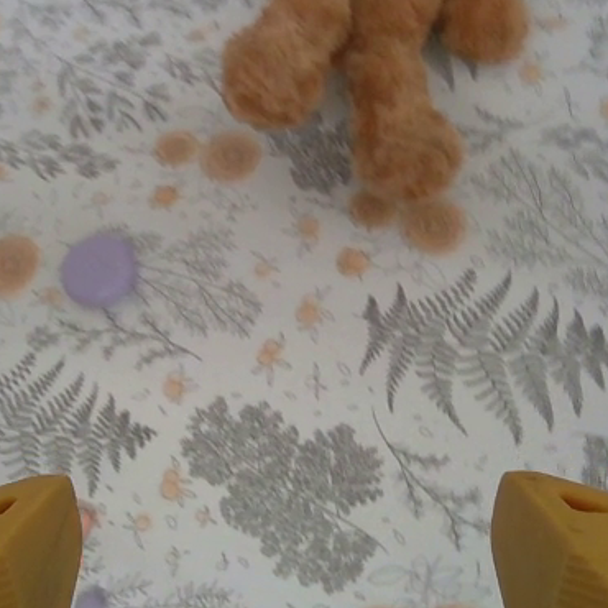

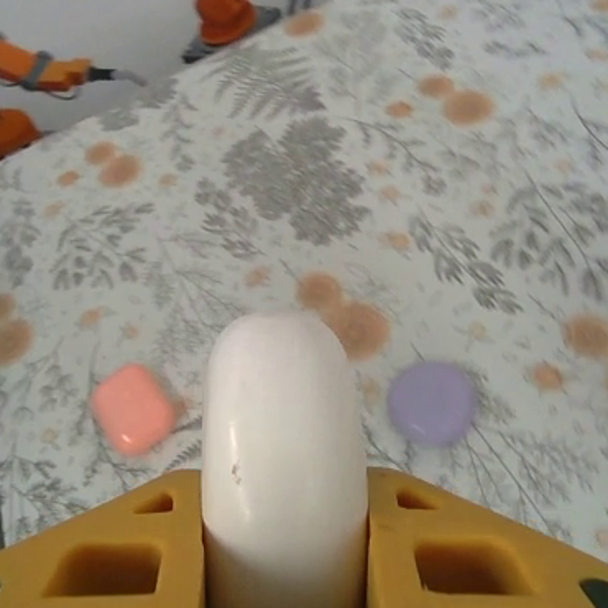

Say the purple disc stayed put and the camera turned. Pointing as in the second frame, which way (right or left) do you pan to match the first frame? right
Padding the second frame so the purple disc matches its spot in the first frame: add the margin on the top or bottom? bottom
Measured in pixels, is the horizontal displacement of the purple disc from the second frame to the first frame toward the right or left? left
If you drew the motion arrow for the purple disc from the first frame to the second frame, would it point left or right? right
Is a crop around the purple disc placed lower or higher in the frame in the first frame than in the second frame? higher
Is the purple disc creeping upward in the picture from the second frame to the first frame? yes
